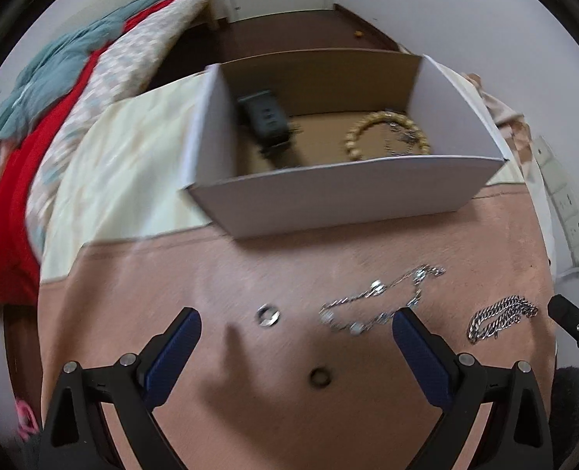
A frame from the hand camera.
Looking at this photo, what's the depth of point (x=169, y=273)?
158 mm.

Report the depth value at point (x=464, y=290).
134 mm.

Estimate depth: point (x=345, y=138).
184 mm.

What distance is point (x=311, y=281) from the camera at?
149 mm.

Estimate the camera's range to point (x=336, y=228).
160 mm.

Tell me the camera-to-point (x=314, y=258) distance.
154 mm.

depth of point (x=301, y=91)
175 mm.

